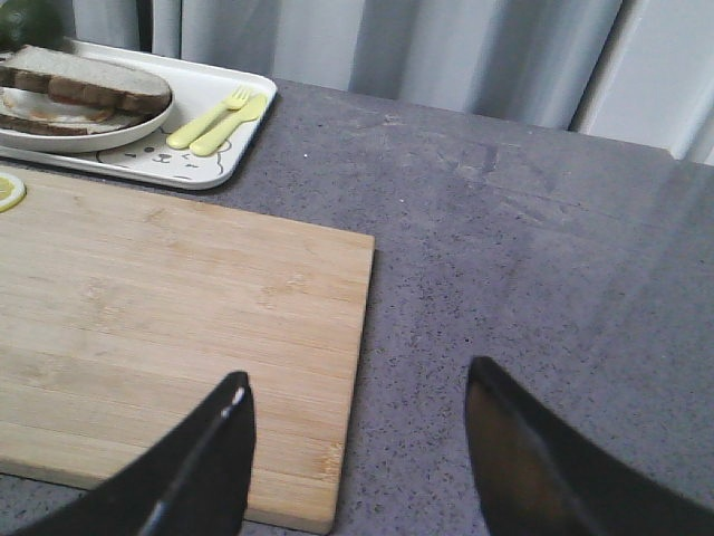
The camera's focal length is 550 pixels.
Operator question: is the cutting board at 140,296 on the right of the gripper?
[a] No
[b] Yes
[a]
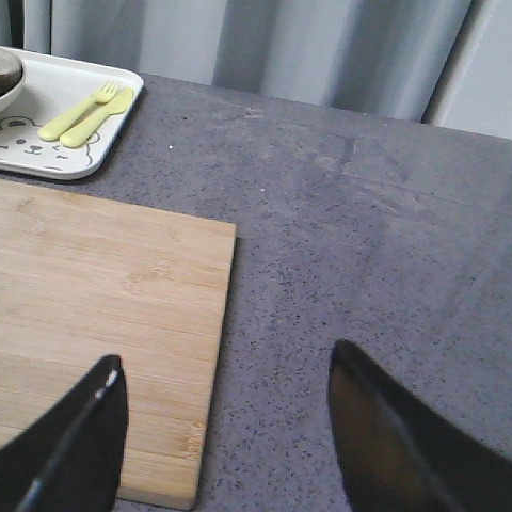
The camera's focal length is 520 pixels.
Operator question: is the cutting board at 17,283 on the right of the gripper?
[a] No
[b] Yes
[a]
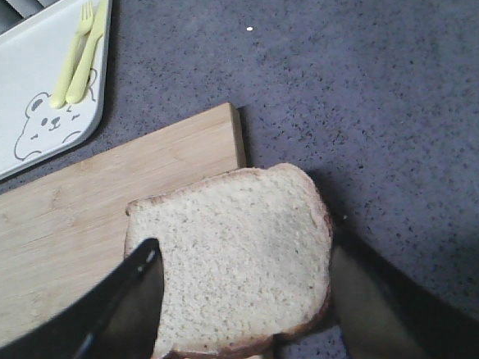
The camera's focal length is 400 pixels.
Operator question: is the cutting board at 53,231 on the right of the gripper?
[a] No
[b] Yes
[a]
